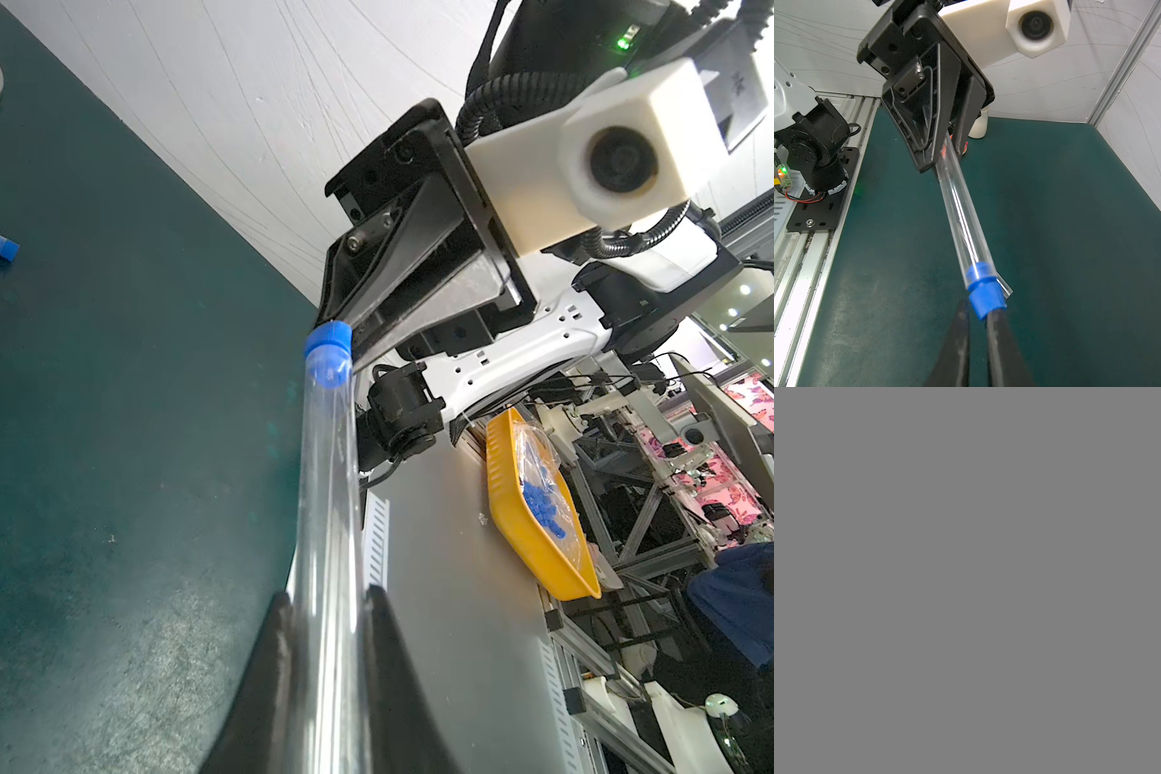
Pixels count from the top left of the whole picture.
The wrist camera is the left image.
* **farther from viewpoint pixel (x=109, y=412) vs pixel (x=761, y=266):** pixel (x=761, y=266)
* **depth at pixel (x=163, y=87) (cm):** 59.9
* **pixel (x=721, y=148) distance to camera (cm):** 14.8
* **pixel (x=668, y=77) camera range (cm):** 13.8
* **camera-to-pixel (x=219, y=238) distance (cm):** 61.6
* **Euclidean distance pixel (x=761, y=266) to pixel (x=219, y=238) (cm):** 70.2
* **pixel (x=316, y=673) distance from lens (cm):** 7.1
